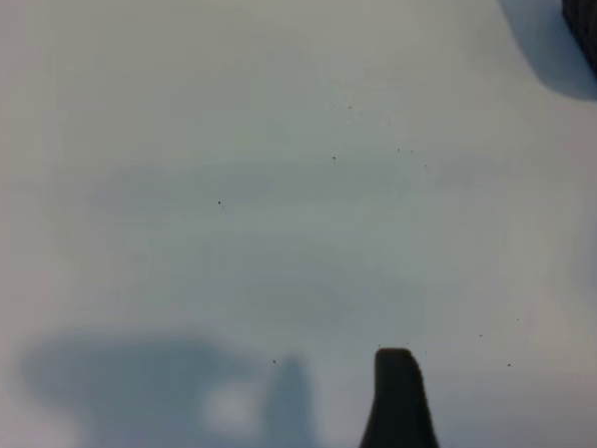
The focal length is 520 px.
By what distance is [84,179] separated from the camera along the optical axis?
28.4 cm

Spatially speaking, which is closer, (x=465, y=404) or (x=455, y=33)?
(x=465, y=404)

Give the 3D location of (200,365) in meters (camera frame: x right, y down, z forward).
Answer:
(-0.044, 0.064, 0.239)

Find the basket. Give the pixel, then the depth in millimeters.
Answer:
(594, 23), 322 millimeters

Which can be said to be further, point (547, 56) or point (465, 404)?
point (547, 56)

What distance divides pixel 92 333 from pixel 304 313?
0.099 m

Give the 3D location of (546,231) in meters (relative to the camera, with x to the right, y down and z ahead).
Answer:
(0.132, 0.004, 0.276)

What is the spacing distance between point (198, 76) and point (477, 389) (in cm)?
23.5

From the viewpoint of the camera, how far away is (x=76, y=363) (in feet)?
0.782

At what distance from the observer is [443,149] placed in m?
0.299

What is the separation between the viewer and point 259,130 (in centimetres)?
30.2

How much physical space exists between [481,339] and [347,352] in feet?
0.212

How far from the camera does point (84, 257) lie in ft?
0.862

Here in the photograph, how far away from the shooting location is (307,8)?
35.2 cm

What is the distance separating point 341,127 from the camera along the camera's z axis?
30.5 centimetres

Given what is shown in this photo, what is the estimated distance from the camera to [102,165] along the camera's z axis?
0.947ft

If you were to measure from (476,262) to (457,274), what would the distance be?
1.3 cm
